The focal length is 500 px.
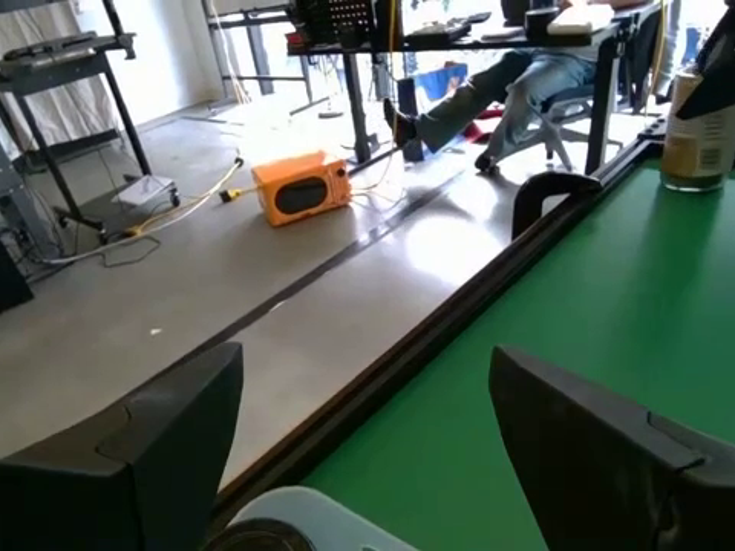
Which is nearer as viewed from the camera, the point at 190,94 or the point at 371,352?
the point at 371,352

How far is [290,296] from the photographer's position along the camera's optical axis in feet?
6.37

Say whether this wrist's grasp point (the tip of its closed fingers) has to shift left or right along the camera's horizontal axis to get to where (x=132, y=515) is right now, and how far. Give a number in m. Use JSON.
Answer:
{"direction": "left", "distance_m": 0.028}

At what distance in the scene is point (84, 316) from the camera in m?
1.98

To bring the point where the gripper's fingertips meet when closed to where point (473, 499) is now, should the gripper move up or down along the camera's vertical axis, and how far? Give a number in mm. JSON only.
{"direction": "down", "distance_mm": 99}

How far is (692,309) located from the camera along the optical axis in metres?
0.38

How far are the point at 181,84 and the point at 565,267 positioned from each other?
14.966ft

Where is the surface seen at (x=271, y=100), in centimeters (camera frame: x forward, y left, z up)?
(413.4, 81.4, 147.8)

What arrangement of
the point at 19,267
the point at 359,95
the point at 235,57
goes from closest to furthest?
the point at 19,267 → the point at 359,95 → the point at 235,57

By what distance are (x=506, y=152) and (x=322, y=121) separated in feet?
5.28

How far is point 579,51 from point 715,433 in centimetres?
201.7

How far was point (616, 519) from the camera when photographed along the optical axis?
0.231ft

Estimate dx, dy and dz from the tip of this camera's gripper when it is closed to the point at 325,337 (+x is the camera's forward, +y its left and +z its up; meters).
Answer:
(1.585, 0.148, -0.193)

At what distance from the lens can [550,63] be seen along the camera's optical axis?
2.23 meters

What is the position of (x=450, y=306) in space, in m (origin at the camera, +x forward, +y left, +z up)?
(0.386, -0.062, -0.024)

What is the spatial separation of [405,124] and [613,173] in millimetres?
2444

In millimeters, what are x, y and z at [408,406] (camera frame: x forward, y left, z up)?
(327, -26, -86)

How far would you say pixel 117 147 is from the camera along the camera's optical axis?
138.94 inches

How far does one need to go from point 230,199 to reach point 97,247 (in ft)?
2.53

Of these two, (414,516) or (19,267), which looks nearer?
(414,516)

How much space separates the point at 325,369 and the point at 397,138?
5.697 feet

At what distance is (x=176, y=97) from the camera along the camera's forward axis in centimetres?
426.3

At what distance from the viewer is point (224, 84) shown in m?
4.32

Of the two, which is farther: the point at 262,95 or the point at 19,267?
the point at 262,95

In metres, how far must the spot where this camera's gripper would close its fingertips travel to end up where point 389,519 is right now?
0.19

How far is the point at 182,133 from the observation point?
3.99 meters

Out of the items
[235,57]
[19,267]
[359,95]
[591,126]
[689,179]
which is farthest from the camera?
[235,57]
